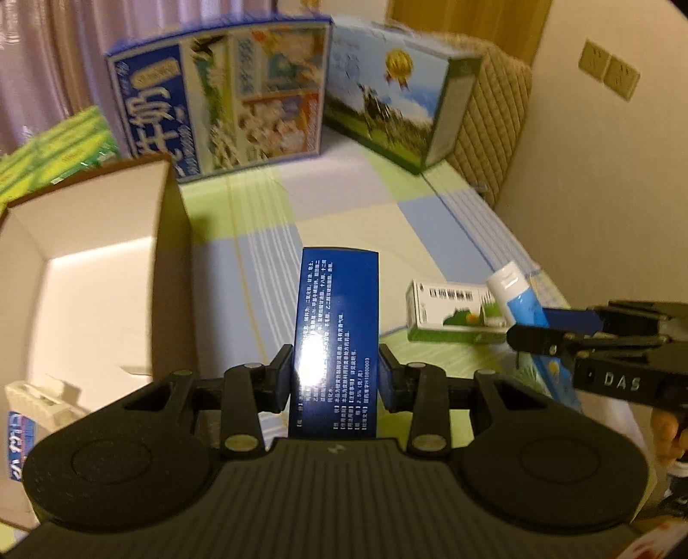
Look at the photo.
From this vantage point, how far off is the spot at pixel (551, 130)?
68.8 centimetres

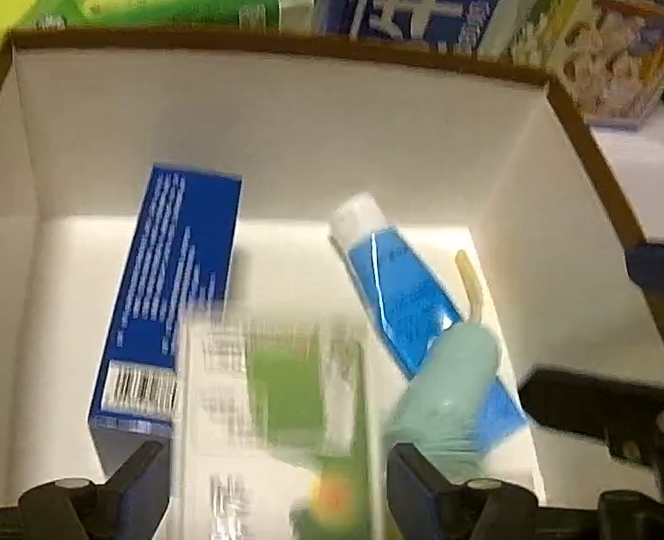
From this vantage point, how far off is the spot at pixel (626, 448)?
13.5 centimetres

